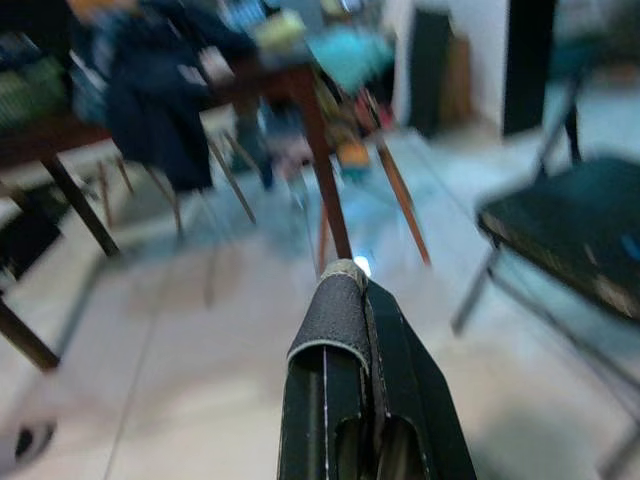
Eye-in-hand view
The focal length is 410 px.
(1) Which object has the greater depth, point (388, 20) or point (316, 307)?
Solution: Point (388, 20).
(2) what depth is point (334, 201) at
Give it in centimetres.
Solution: ~111.0 centimeters.
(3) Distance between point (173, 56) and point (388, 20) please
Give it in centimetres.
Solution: ~58.4 centimeters.
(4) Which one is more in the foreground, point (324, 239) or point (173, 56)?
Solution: Point (173, 56).
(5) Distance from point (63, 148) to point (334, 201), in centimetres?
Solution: ~67.1 centimeters.
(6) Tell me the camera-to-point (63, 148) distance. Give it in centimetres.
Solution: ~94.6 centimeters.
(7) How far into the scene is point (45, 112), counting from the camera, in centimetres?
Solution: ~99.0 centimeters.
